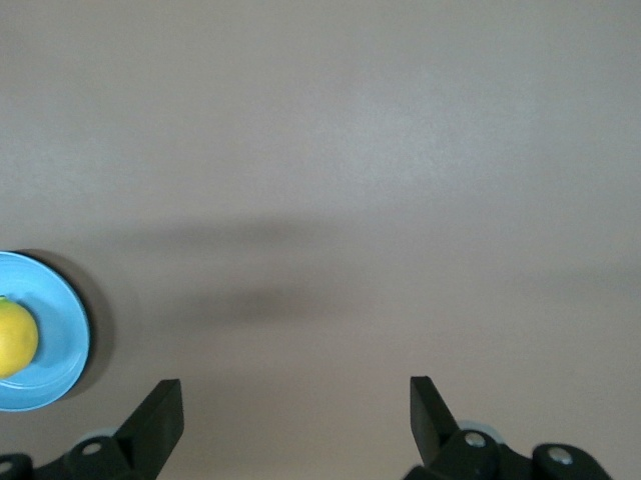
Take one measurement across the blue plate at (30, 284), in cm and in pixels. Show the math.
Physical size ~ 17.3 cm
Edge pixels: (45, 265), (45, 405)
Apparent size = 405 - 265 = 140 px
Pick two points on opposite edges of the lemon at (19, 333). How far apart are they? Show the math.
Physical size ~ 7.6 cm
Edge pixels: (19, 305), (19, 371)
Apparent size = 371 - 305 = 66 px
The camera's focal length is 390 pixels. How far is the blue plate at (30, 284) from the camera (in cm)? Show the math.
Depth = focal length * physical size / apparent size = 390 * 17.3 / 140 = 48.2 cm
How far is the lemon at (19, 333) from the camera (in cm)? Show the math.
Depth = focal length * physical size / apparent size = 390 * 7.6 / 66 = 44.9 cm
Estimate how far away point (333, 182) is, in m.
0.44
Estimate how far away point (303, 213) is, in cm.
44.8
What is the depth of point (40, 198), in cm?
45.3
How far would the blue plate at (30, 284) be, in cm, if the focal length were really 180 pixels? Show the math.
Depth = focal length * physical size / apparent size = 180 * 17.3 / 140 = 22.2 cm
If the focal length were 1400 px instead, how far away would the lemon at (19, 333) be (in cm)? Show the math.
Depth = focal length * physical size / apparent size = 1400 * 7.6 / 66 = 161.2 cm
